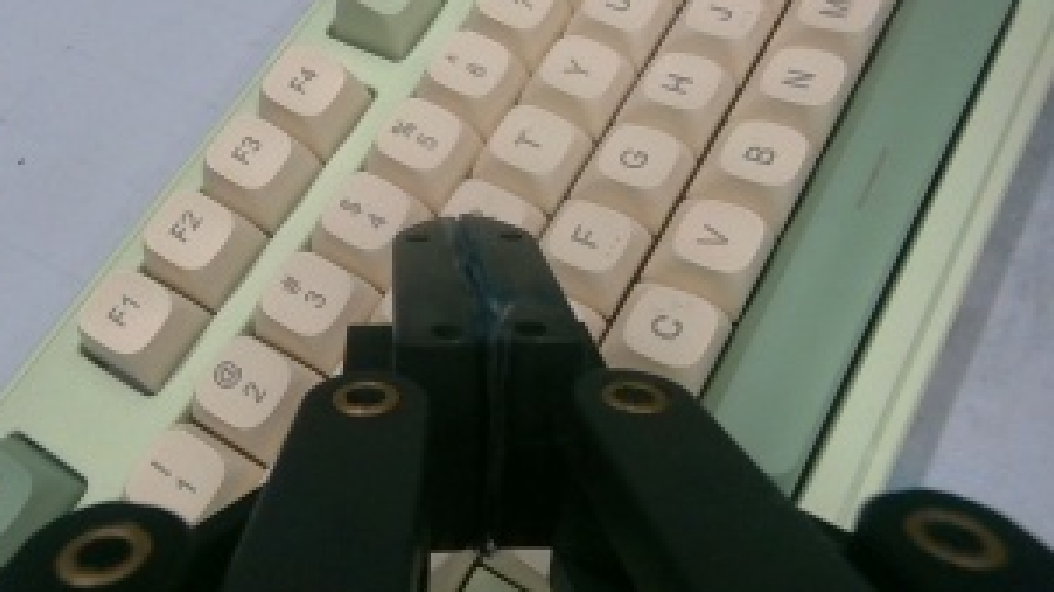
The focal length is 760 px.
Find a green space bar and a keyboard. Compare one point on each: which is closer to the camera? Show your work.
Green space bar: at (807, 324), depth ≈ 12.1 cm
Keyboard: at (730, 96), depth ≈ 14.5 cm
Compare the depths: 12.1 < 14.5
Closer: green space bar
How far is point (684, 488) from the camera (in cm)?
6.4
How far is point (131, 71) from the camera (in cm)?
22.0
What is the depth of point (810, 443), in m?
0.117
